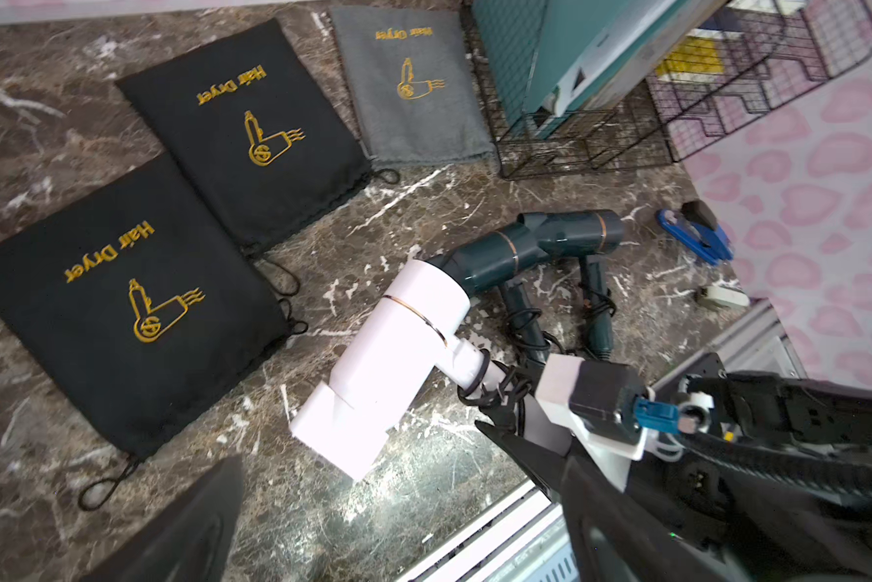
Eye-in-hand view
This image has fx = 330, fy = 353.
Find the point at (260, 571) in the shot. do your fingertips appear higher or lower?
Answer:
higher
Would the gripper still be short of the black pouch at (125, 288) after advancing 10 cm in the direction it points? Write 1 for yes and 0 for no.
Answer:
1
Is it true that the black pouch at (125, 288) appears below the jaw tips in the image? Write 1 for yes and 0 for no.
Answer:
0
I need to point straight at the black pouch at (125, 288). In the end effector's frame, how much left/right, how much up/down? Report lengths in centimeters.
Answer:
29.0 cm to the left, then 7.5 cm down
